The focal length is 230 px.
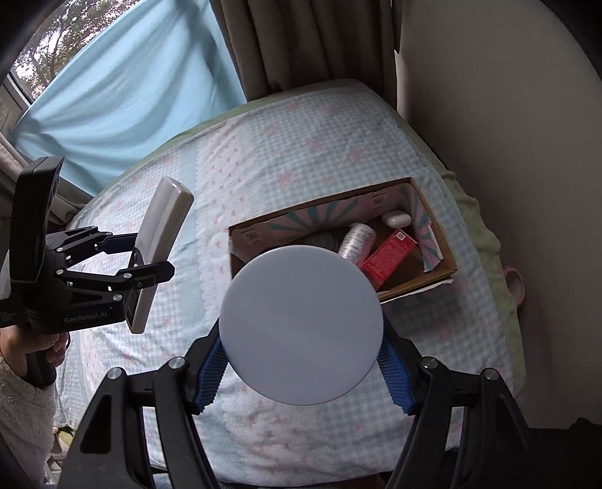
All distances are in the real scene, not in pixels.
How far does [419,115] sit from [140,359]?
3.724 ft

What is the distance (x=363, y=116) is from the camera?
0.528m

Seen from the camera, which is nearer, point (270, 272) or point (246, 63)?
point (270, 272)

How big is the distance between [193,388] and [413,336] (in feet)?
1.180

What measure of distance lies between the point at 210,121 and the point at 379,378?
34.64 inches

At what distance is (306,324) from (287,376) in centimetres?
2.4

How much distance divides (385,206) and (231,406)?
46.1 centimetres

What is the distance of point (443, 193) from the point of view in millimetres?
398

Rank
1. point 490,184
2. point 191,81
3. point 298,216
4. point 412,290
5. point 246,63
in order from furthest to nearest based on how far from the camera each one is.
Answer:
point 191,81 → point 246,63 → point 490,184 → point 298,216 → point 412,290

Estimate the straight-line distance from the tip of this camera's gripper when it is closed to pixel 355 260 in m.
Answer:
0.248

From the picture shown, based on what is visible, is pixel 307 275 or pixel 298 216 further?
pixel 298 216

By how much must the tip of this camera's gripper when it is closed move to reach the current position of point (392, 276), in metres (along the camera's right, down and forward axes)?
(0.155, -0.004, 0.245)

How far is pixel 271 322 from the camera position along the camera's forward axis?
88 mm

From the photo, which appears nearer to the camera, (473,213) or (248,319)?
(248,319)

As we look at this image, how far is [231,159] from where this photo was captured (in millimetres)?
565

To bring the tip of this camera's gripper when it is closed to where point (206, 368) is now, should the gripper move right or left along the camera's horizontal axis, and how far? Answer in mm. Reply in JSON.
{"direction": "left", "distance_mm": 36}

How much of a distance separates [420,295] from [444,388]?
1.107 ft

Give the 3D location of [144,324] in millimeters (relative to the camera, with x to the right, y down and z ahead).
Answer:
(-158, 67, 187)

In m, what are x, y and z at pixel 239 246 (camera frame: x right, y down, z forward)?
(-0.104, -0.018, 0.381)

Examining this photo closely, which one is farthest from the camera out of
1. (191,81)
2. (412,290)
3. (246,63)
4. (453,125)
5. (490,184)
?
(191,81)

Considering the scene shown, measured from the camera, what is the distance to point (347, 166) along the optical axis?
480mm

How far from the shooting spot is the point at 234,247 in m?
0.364

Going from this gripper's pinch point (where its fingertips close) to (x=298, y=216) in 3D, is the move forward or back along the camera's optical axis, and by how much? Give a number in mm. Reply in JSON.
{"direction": "forward", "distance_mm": 243}

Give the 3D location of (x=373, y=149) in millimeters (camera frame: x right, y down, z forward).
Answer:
(171, -256, 484)

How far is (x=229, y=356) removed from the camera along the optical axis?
8.9 cm

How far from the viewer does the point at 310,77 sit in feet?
2.165

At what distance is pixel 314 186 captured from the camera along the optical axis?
0.476 m
